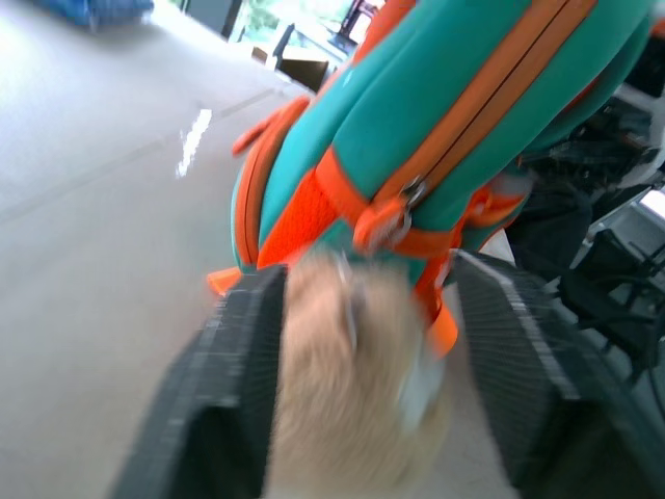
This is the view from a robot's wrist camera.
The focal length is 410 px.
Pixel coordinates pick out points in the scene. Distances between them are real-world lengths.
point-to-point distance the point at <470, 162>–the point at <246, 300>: 0.097 m
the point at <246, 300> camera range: 0.075 m
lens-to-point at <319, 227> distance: 0.155 m
